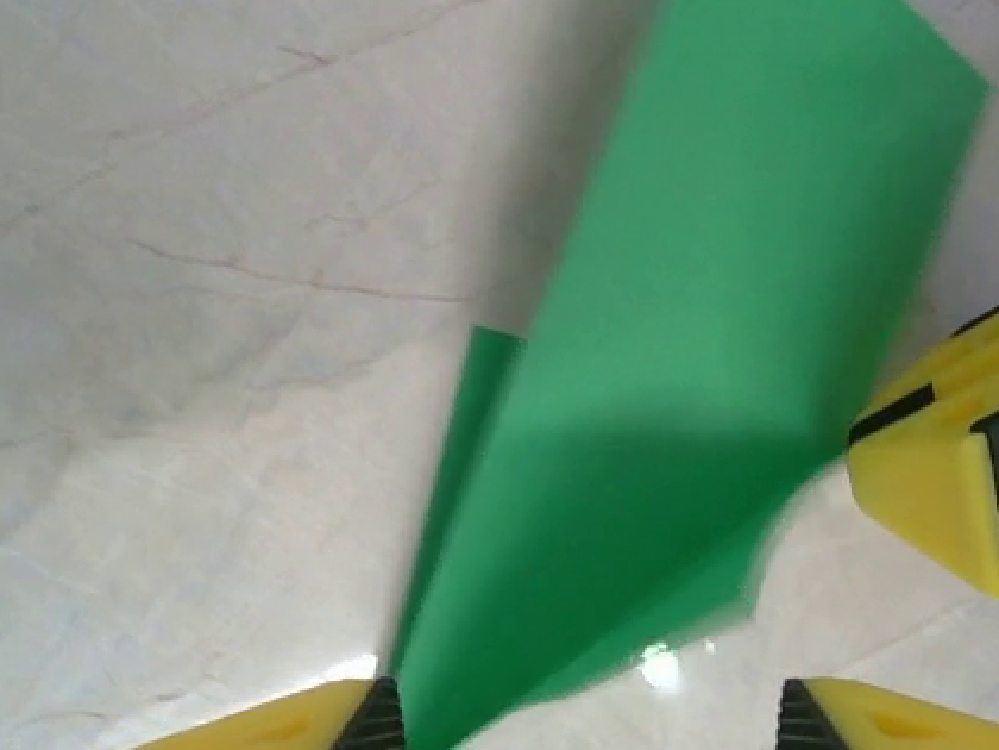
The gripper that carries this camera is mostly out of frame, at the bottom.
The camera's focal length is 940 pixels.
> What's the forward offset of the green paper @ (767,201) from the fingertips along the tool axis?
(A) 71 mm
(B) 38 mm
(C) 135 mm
C
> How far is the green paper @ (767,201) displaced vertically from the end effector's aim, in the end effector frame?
up by 15 mm
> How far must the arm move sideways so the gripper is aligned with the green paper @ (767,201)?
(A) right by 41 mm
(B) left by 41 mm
A
